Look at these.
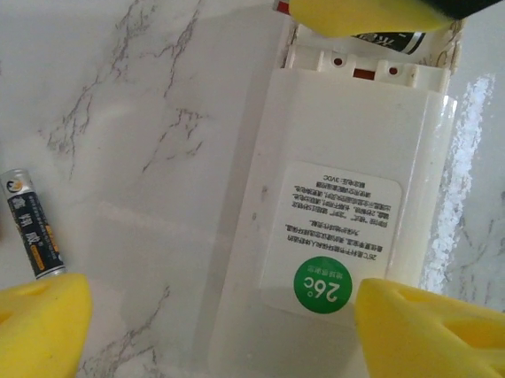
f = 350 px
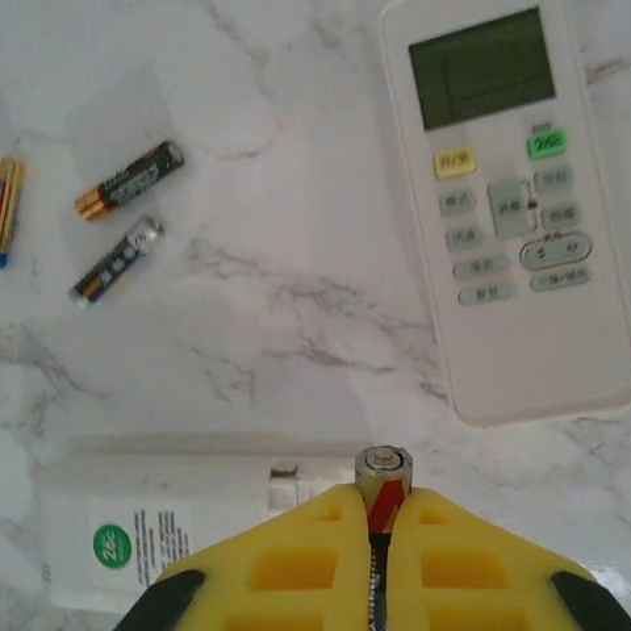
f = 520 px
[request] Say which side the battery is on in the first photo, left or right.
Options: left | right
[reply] left
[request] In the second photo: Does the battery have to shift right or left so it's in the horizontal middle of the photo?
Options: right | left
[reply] right
